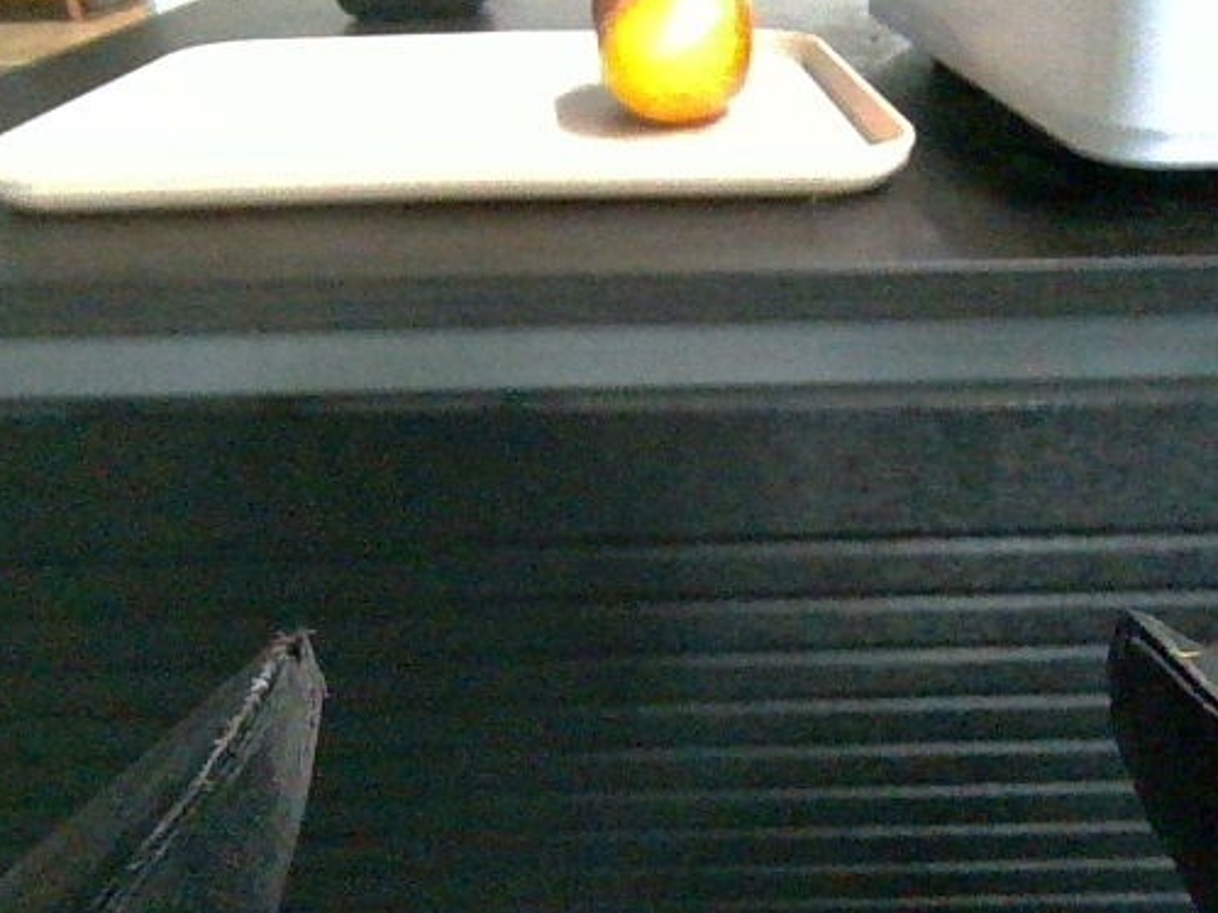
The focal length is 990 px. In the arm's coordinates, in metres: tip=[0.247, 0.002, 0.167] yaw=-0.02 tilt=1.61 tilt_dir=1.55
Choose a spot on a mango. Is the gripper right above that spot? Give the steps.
Mango: at (674, 37)
Spot straight below the gripper: (696, 853)
Gap right in the picture ≈ 0.011 m, ignoring height (the point only appears left of the landing spot because of the viewpoint)
Gap up in the picture ≈ 0.292 m
Picture right, in the arm's axes = (cos(yaw), sin(yaw)) = (cos(-0.02), sin(-0.02)) = (1.000, -0.020)
Picture up, in the arm's axes = (-sin(yaw), cos(yaw)) = (0.020, 1.000)
Move = gap right × picture right + gap up × picture up = 0.011 × (1.000, -0.020) + 0.292 × (0.020, 1.000) = (0.017, 0.292) m
Goal = tip + move = (0.247, 0.002) + (0.017, 0.292) = (0.264, 0.294) m
Distance to move = √(0.017² + 0.292²) = 0.292 m
Lined up (within 0.02 m)? 0.292 ≥ 0.02, so no
